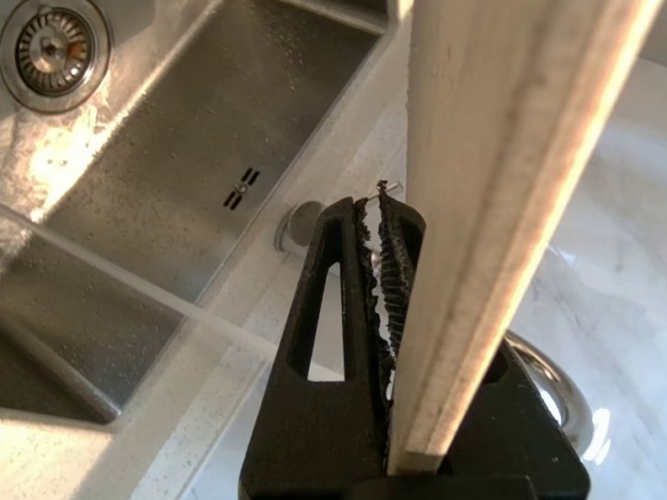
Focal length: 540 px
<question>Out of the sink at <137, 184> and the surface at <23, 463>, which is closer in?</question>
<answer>surface at <23, 463></answer>
